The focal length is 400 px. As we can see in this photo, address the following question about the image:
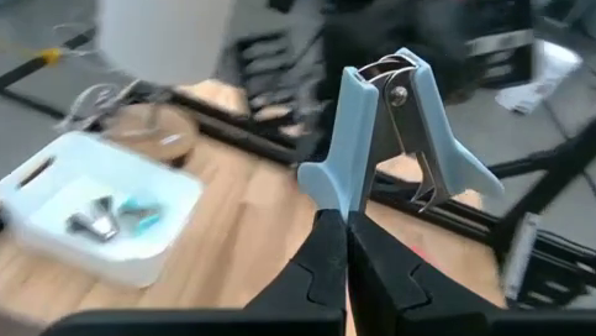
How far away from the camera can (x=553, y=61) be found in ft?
10.75

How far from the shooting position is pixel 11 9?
234.9 centimetres

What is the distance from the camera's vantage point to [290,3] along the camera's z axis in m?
2.08

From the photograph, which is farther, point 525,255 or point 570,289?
point 570,289

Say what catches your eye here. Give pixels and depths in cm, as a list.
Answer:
- light blue staple remover (388,122): 12.0 cm
- white bin (99,211): 52.3 cm

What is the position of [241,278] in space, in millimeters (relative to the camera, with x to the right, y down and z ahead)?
(-76, 149, 545)

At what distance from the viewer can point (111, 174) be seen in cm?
55.0

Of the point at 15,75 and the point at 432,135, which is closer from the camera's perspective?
the point at 432,135

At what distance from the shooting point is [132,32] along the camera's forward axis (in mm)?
477

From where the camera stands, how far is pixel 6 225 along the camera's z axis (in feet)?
1.62

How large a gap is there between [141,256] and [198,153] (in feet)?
0.92

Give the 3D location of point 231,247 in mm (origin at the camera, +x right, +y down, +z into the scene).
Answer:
(-95, 114, 577)

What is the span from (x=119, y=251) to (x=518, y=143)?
330.4cm

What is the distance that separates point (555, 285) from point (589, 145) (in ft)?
1.08

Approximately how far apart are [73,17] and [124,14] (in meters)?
2.46

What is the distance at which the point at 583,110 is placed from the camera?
425.8 cm

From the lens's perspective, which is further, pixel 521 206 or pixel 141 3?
pixel 521 206

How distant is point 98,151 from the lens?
21.22 inches
